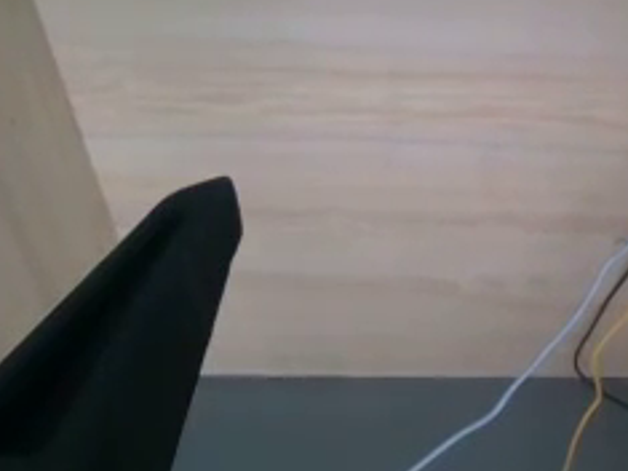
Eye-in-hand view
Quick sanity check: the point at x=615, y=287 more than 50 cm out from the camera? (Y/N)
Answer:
Y.
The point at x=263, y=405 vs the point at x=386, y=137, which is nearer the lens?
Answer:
point at x=386, y=137
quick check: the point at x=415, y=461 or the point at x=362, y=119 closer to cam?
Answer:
point at x=362, y=119
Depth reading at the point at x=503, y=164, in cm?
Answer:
96.8
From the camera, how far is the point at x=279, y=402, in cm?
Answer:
125.7
